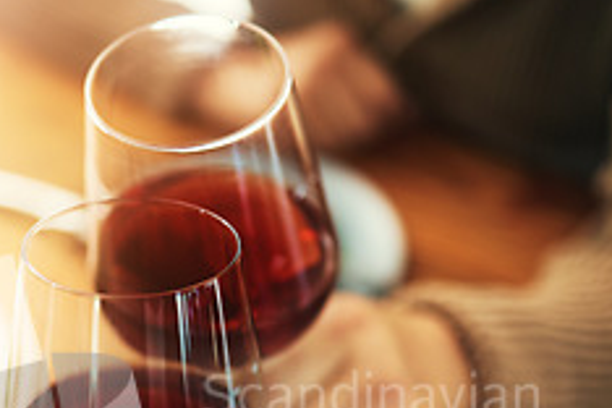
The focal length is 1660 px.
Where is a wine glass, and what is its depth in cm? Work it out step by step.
Pixel: (218, 153)
Edge pixels: (134, 32), (323, 304)
Span in the image = sqrt((323 - 134)**2 + (304 - 32)**2) = 331 px
Actual span ~ 12.4 cm
Distance = focal length * actual span / span in the image = 1660 * 12.4 / 331 = 62.2 cm
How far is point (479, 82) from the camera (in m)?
0.97
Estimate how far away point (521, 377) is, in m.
0.78
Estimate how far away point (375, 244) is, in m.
0.86
